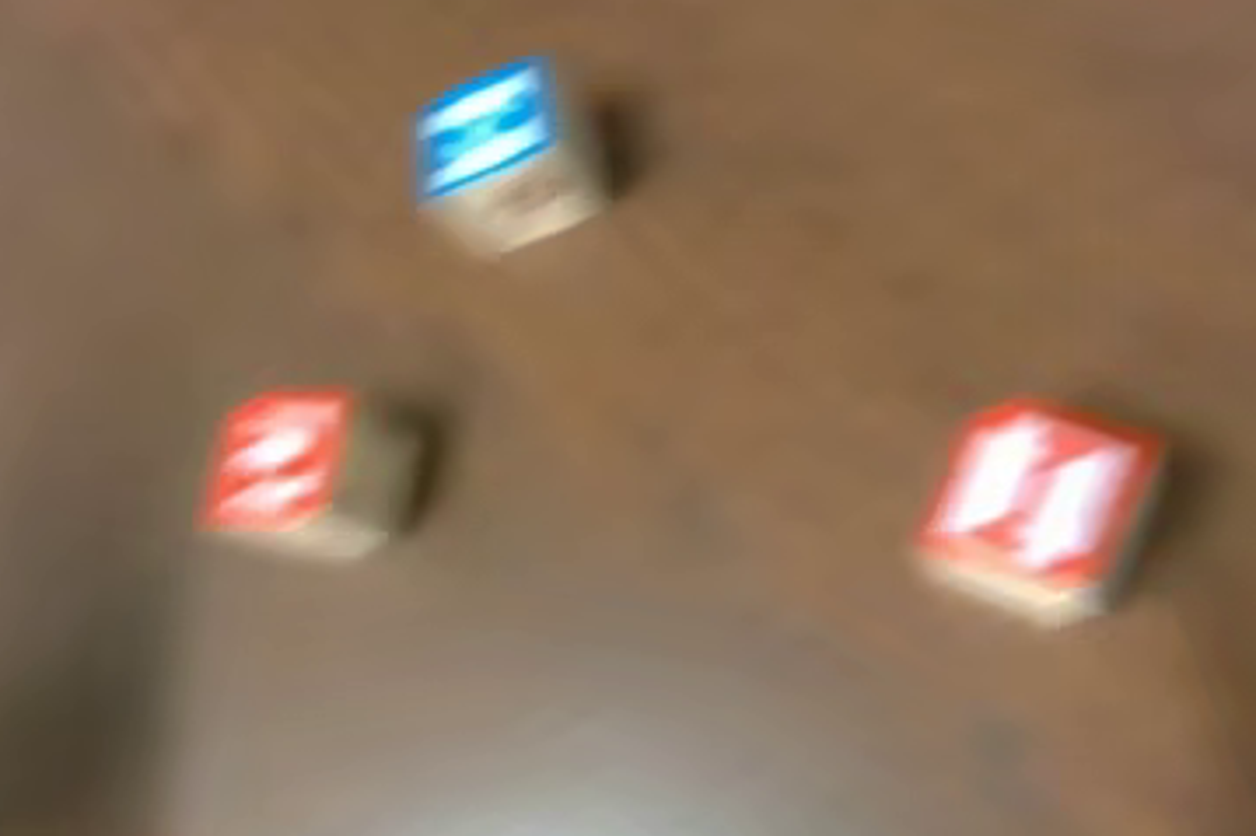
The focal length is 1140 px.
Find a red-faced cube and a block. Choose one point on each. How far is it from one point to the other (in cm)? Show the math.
Red-faced cube: at (1040, 515), depth ≈ 20.4 cm
Block: at (509, 180), depth ≈ 27.2 cm
Offset in the image plane ≈ 13.6 cm
Depth offset = 27.2 − 20.4 = 6.8 cm
Distance = √(offset in the image plane² + depth offset²) = √(13.6² + 6.8²) = 15.2 cm
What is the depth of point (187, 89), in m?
0.359
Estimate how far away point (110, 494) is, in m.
0.325
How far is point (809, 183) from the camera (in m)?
0.274
